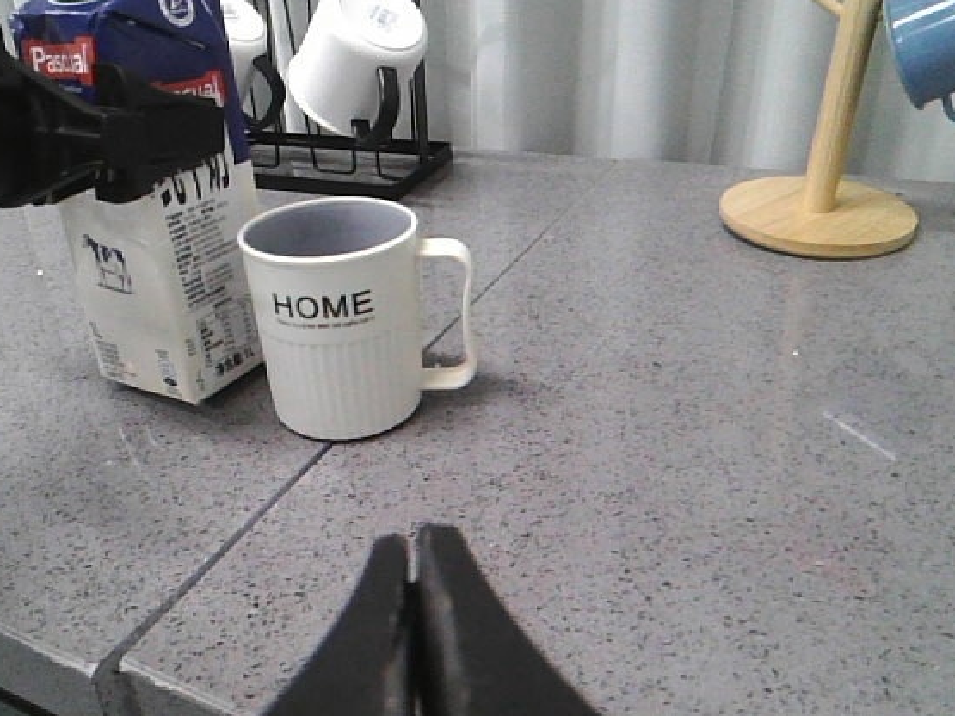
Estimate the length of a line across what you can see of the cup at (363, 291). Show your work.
True span ≈ 11.5 cm
Opposite edges: (344, 198), (392, 427)
Apparent span = √((392 - 344)² + (427 - 198)²) = 234 px
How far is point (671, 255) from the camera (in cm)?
56.8
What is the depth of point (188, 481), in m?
0.385
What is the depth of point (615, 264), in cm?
56.3
